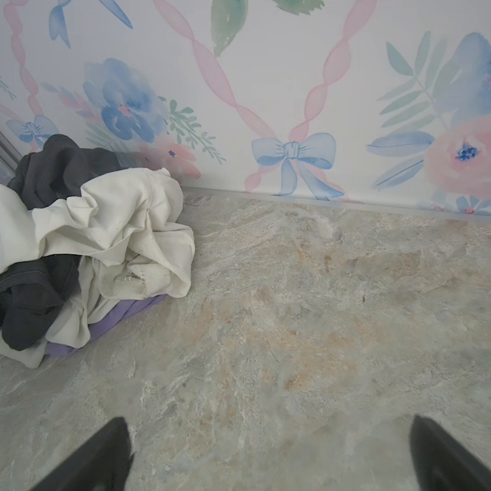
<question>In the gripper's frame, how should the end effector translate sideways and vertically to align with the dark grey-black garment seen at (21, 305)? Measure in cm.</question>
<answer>left 31.4 centimeters, then down 12.6 centimeters</answer>
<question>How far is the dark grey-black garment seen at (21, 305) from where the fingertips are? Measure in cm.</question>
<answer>42.4 centimeters</answer>
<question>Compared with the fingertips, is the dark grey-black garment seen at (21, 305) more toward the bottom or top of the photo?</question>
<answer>top</answer>
